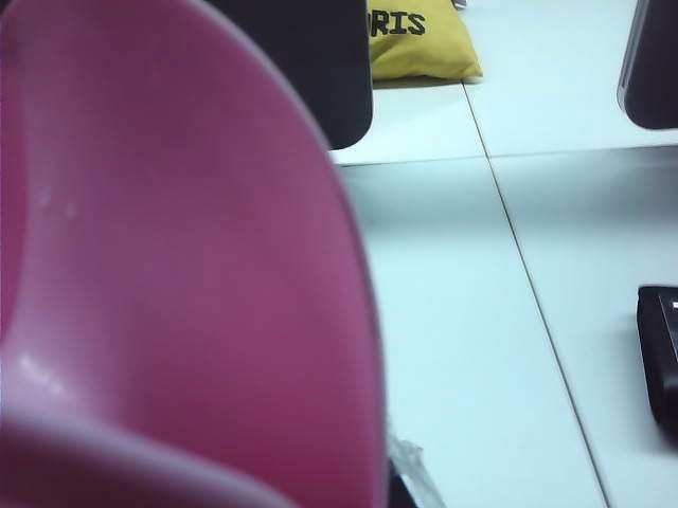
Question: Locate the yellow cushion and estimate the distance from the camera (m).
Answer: (418, 41), 0.578m

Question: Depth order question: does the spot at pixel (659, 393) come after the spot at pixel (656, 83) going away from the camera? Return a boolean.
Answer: false

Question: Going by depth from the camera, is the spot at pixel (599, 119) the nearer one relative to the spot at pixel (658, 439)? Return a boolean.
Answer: false

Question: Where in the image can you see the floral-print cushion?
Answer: I don't see a floral-print cushion.

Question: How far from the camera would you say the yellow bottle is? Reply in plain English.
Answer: I'd need a view that shows the yellow bottle, and this one doesn't.

